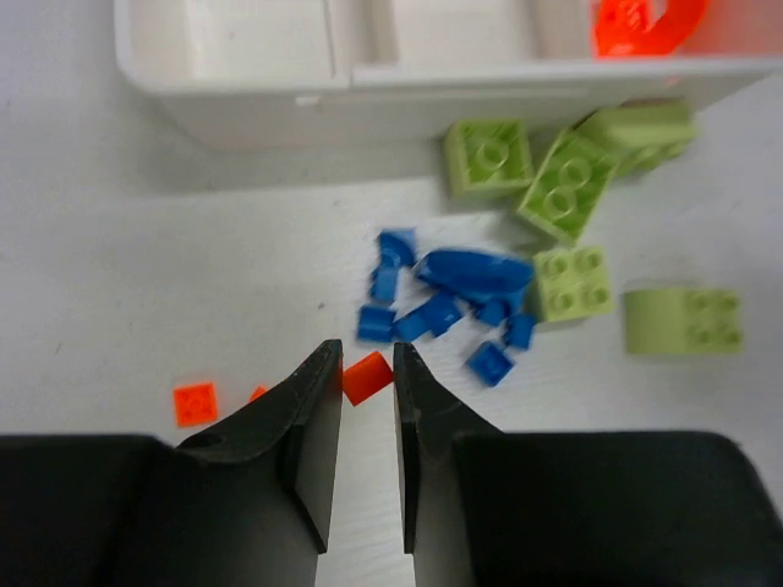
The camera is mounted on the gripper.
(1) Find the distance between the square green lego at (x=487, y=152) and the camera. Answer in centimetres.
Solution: ~21.8 centimetres
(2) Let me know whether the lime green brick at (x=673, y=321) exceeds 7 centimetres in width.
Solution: no
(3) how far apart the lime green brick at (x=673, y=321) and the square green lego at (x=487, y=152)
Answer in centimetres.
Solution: ~11.8 centimetres
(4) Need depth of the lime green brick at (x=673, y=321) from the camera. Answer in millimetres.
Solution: ~223 millimetres
